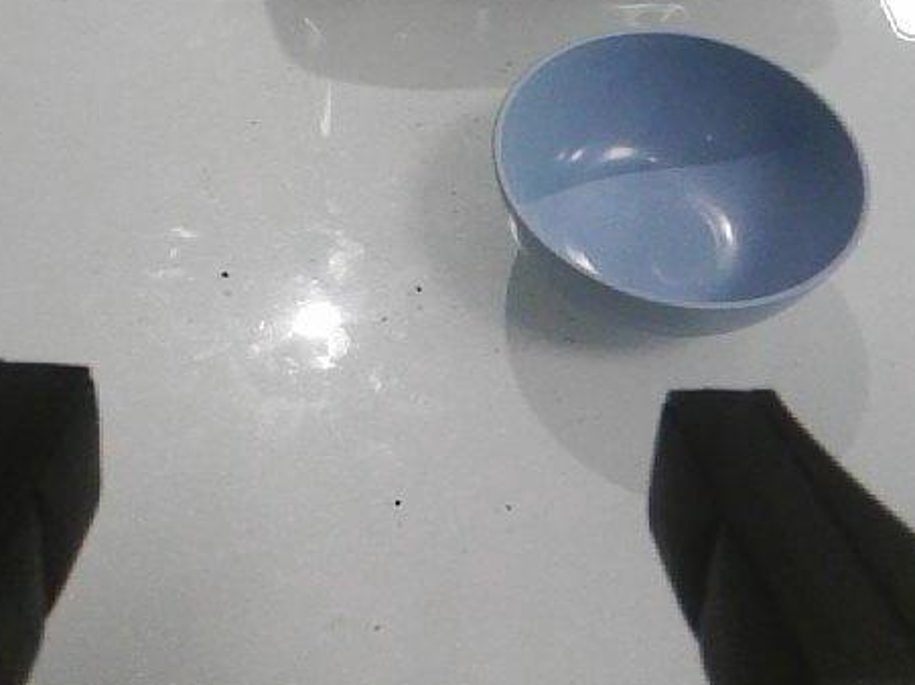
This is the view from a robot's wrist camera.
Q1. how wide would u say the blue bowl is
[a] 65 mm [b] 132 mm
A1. b

